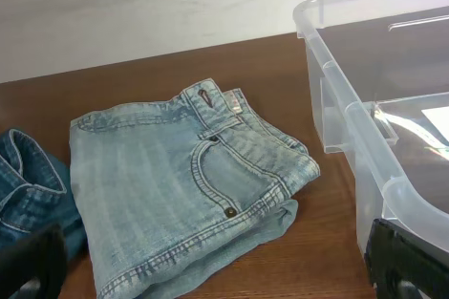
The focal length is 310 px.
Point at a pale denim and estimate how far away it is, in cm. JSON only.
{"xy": [187, 173], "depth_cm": 30.3}
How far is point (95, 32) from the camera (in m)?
0.603
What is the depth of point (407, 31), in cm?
32.2
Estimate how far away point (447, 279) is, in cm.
6.3
